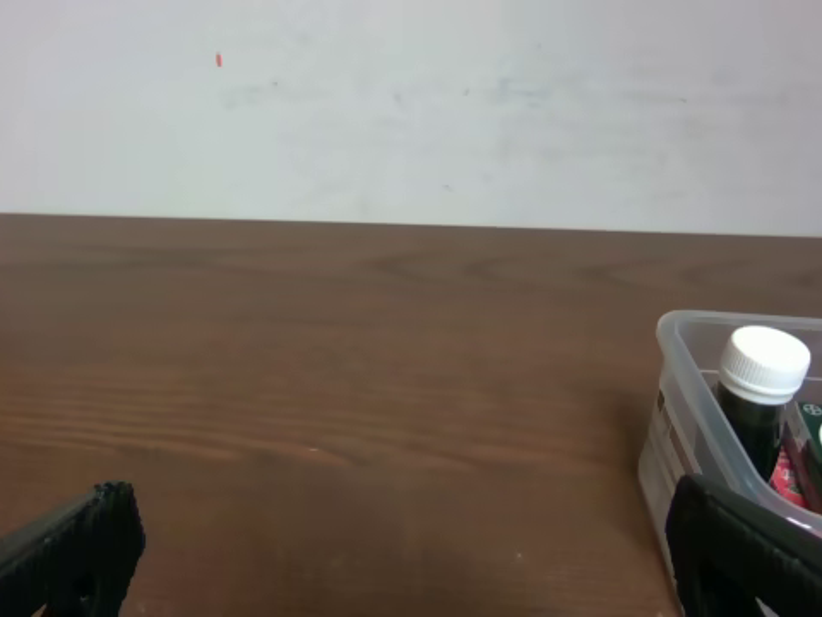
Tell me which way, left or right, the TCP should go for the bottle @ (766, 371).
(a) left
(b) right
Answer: (b)
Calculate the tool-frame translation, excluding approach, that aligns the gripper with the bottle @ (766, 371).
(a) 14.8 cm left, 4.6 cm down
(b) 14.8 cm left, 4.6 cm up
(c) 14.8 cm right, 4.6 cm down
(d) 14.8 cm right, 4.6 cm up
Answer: (c)
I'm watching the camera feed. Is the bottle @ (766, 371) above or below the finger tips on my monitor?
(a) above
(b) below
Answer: (a)
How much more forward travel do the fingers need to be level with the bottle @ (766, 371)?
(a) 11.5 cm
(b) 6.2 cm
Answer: (a)
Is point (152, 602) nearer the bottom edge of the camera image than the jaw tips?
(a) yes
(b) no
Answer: (a)
